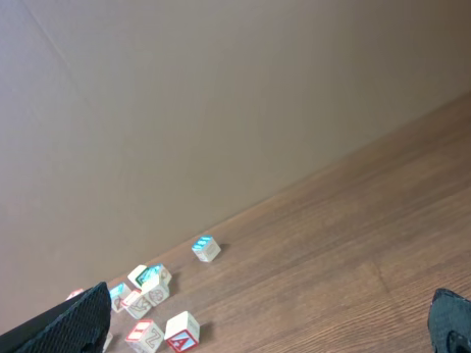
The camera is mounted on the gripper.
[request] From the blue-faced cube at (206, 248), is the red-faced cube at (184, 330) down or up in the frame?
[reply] Down
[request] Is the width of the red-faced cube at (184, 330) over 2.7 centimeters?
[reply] Yes
